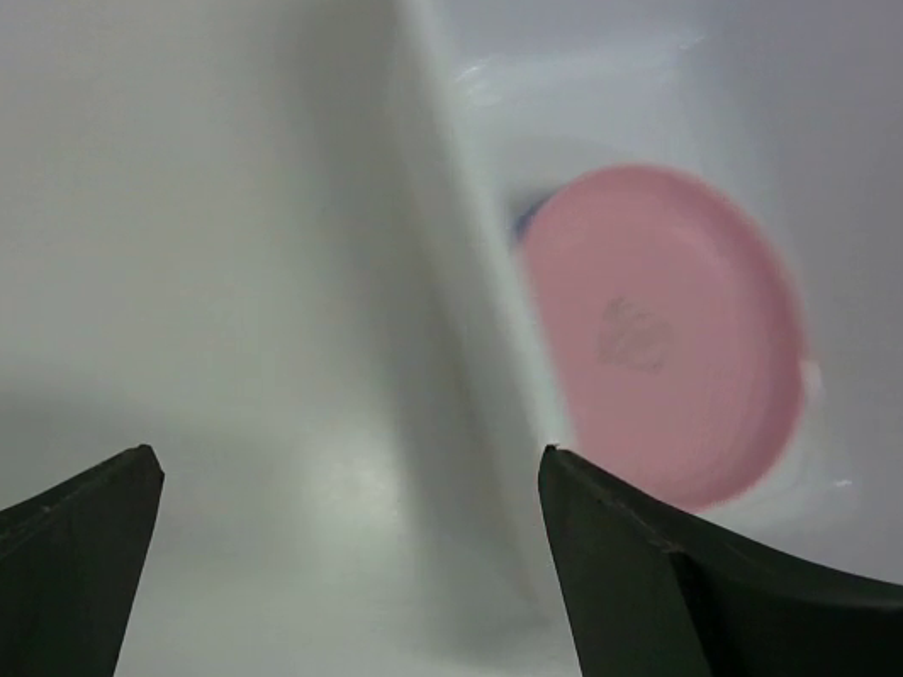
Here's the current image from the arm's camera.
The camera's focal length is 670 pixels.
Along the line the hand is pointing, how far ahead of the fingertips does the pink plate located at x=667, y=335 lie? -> Around 21.1 cm
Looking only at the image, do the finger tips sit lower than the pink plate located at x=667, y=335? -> Yes
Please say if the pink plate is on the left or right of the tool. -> Right
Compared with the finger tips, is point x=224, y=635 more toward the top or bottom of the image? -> Bottom
